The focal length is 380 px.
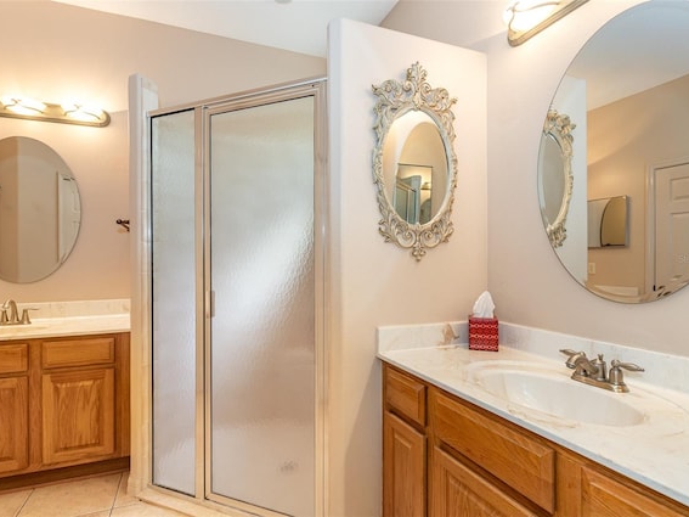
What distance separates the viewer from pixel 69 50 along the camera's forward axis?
2507 mm

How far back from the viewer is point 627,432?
3.06 ft

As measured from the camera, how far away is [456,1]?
2019mm

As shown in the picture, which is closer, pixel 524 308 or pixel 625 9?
pixel 625 9

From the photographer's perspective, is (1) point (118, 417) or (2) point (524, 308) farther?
(1) point (118, 417)

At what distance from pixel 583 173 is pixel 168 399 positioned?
7.31ft

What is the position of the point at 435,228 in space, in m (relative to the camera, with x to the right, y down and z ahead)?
(0.43, -0.14, 1.79)

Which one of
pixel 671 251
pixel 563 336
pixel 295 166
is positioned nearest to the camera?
pixel 671 251

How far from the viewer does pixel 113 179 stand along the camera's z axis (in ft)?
8.62

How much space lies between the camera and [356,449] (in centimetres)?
170

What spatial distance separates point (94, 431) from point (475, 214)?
2.45 m

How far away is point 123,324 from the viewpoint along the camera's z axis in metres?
2.37

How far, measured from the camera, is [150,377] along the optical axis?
2.04m

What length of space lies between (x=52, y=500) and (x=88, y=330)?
93 centimetres

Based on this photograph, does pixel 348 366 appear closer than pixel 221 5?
Yes

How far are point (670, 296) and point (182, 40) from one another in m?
3.23

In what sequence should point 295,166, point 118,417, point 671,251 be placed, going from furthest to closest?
point 118,417 → point 295,166 → point 671,251

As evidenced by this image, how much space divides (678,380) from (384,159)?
1.28 metres

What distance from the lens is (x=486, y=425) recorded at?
1.14 m

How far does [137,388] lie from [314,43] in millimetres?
2747

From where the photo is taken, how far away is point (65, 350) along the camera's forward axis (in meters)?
2.10

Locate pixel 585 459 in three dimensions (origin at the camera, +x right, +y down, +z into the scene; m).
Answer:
(0.55, 0.46, 0.88)

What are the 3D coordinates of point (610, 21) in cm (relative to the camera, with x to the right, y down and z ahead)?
(94, -84, 137)
